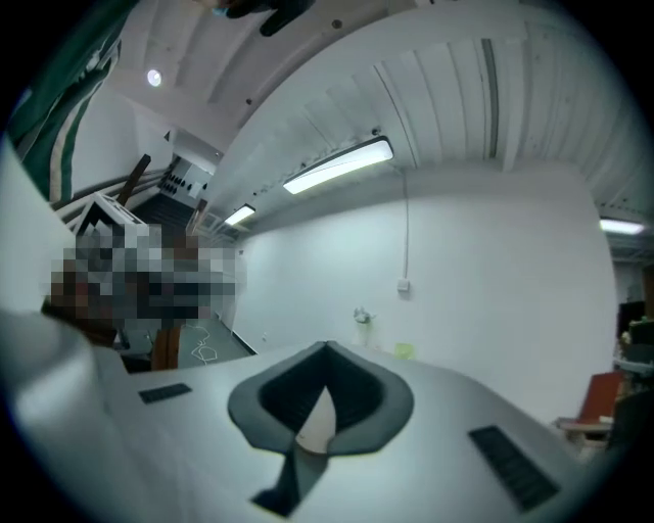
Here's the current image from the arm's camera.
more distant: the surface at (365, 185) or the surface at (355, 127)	The surface at (365, 185).
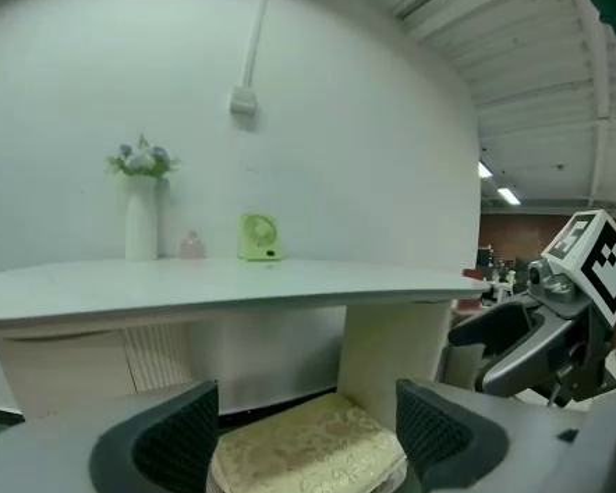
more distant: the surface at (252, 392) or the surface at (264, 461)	The surface at (252, 392).
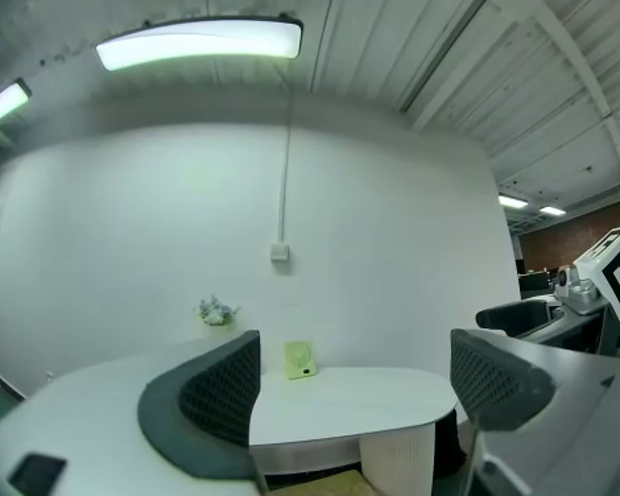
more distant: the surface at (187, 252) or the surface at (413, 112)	The surface at (413, 112).
